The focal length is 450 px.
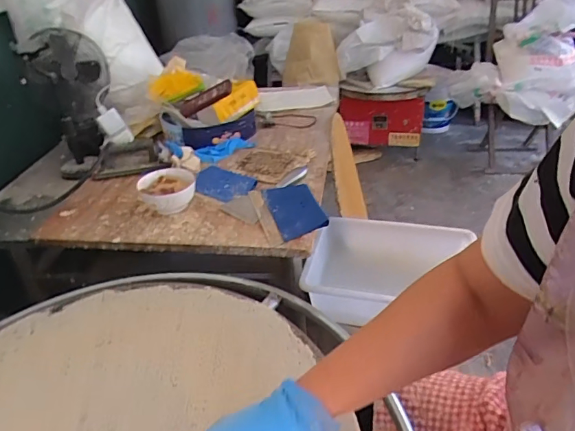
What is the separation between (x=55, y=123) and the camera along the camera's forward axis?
1.29 metres

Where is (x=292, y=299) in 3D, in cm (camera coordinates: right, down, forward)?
(0.8, 13.4, 71.5)

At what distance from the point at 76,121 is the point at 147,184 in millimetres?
489

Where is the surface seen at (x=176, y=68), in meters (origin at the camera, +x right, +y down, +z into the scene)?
(-0.330, -0.438, 1.339)

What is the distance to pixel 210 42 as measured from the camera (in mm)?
2033

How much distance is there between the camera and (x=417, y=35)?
1.79 m

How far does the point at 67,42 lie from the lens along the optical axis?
4.060 feet

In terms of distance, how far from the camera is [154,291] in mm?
701

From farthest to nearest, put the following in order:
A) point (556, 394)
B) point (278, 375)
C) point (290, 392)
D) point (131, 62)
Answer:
point (131, 62)
point (278, 375)
point (290, 392)
point (556, 394)

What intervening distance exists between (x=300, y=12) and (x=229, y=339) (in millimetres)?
1860

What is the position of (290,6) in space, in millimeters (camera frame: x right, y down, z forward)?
(13, -998, 2141)

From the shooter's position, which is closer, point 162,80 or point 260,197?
point 260,197

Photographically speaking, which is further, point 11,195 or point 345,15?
point 345,15

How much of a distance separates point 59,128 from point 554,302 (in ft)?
4.54

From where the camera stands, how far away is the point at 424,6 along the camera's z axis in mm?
1818

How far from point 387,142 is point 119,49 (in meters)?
1.29

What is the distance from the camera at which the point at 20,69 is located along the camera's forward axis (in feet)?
3.65

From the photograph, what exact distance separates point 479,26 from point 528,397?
226.7 cm

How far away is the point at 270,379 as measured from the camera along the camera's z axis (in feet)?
1.82

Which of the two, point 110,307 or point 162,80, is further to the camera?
point 162,80

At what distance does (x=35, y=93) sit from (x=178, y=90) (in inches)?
14.59

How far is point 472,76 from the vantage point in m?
1.86

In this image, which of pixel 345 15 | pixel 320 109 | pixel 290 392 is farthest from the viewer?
pixel 345 15
